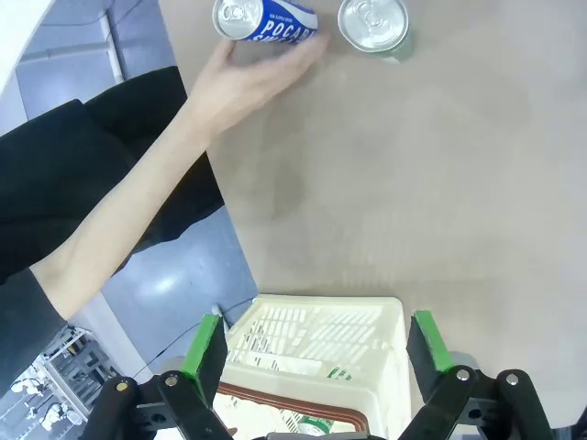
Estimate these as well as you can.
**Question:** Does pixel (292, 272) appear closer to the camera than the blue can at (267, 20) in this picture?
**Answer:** nope

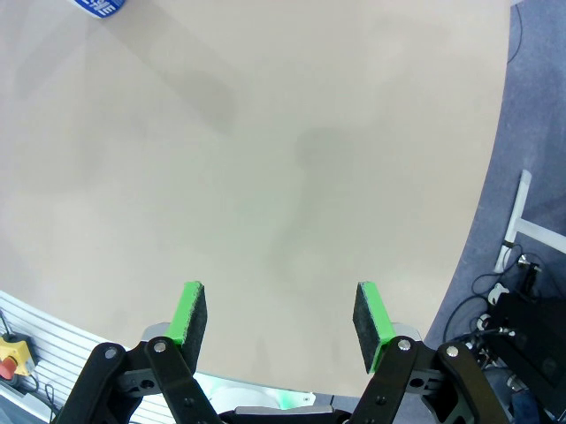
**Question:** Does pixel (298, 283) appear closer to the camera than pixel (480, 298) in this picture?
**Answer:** yep

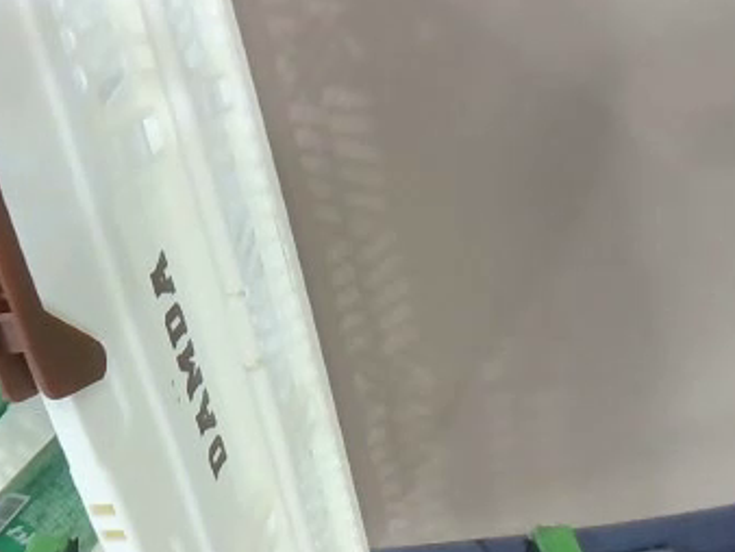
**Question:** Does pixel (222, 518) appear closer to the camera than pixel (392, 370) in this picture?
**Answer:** yep

